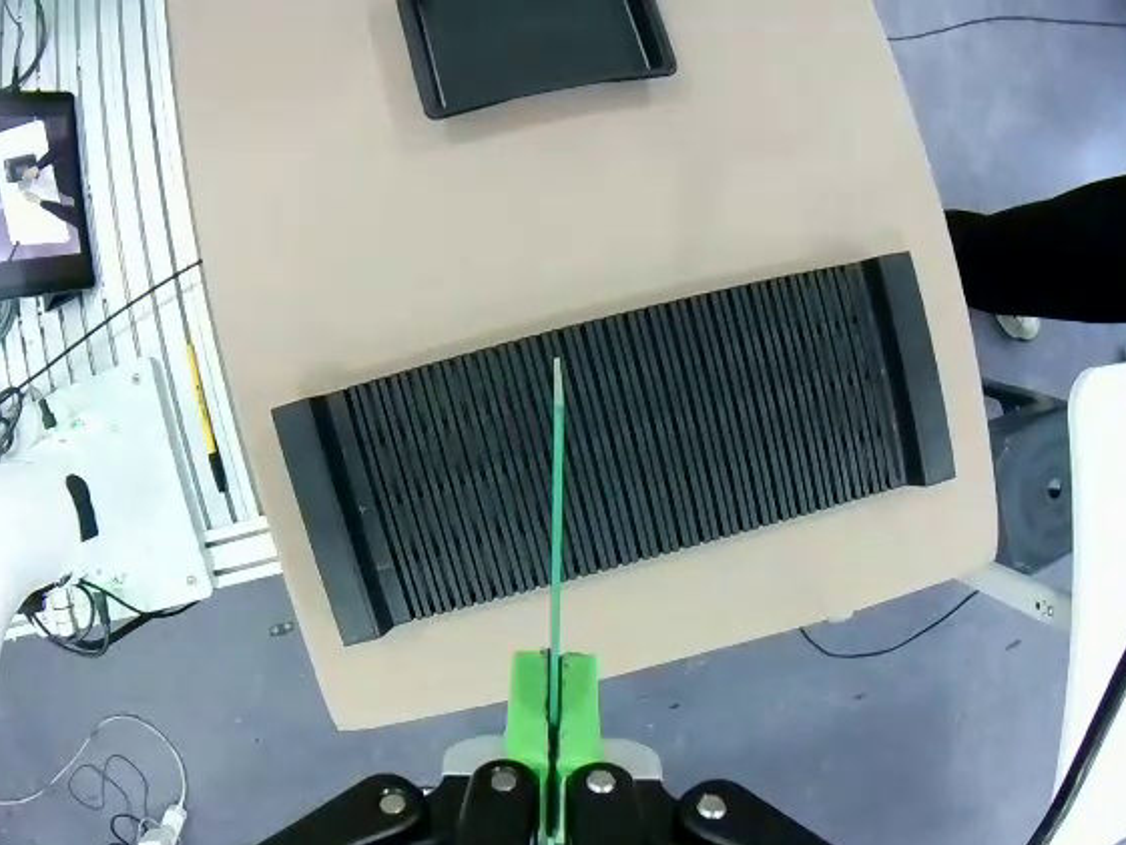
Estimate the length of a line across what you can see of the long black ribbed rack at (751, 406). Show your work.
Actual size ≈ 17.4 cm
Edges: (588, 324), (651, 555)
Apparent size = √((651 - 588)² + (555 - 324)²) = 239 px
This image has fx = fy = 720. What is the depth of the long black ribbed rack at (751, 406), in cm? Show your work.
Depth = focal length · actual size / apparent size = 720 · 17.4 / 239 = 52.4 cm
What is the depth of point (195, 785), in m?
1.547
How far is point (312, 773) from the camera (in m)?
1.547
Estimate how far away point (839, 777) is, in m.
1.570
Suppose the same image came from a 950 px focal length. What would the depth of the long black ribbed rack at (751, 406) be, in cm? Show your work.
Depth = focal length · actual size / apparent size = 950 · 17.4 / 239 = 69.2 cm
